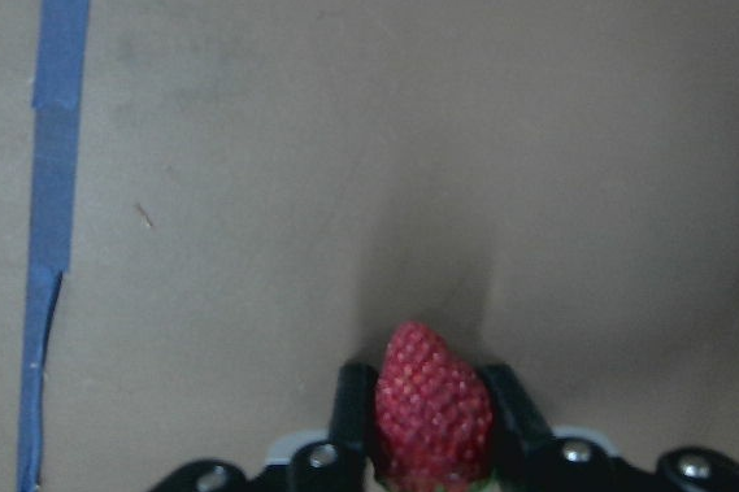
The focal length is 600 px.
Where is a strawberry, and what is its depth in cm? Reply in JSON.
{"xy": [433, 399], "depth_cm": 13.0}
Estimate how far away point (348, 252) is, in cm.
14.4
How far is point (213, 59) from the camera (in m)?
0.133
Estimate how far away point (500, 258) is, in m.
0.144
